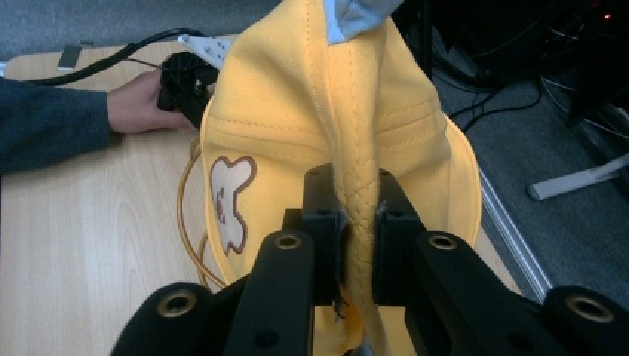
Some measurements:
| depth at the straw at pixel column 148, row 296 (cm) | Straw not visible |
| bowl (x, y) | No bowl in view |
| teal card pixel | No teal card in this image |
